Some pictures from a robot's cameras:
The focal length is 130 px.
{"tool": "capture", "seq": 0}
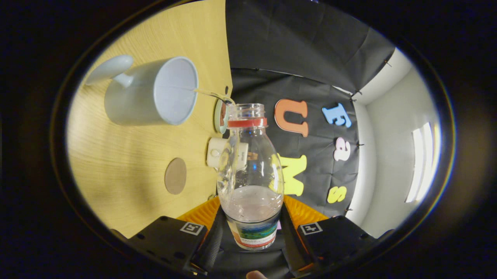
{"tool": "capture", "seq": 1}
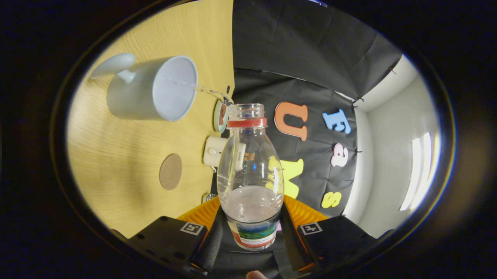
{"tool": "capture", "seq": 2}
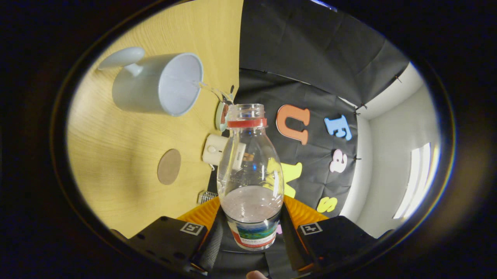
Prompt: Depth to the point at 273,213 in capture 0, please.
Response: 10 centimeters, roughly.

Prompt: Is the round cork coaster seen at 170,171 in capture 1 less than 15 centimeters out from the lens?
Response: no

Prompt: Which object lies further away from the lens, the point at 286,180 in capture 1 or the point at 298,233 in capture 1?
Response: Farther: the point at 286,180 in capture 1

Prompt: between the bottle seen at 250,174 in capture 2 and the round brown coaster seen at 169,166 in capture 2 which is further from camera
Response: It's the round brown coaster.

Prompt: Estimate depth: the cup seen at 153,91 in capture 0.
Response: About 7 centimeters.

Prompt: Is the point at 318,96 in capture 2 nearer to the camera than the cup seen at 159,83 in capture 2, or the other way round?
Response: I'd say the cup seen at 159,83 in capture 2.

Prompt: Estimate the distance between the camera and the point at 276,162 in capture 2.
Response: I'd say 10 centimeters.

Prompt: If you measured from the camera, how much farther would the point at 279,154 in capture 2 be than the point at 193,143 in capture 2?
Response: The point at 279,154 in capture 2 sits 43 centimeters further back.

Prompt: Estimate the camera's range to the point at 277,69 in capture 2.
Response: Looks like 88 centimeters.

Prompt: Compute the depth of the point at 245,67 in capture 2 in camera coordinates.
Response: It's roughly 89 centimeters from the lens.

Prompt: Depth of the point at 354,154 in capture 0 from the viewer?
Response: The camera is 104 centimeters from the point at 354,154 in capture 0.

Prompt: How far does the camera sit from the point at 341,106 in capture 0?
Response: I'd estimate 109 centimeters.

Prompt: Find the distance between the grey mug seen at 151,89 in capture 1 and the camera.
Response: I'd say 7 centimeters.

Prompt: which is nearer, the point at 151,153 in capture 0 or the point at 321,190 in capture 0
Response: The point at 151,153 in capture 0 is the nearer one.

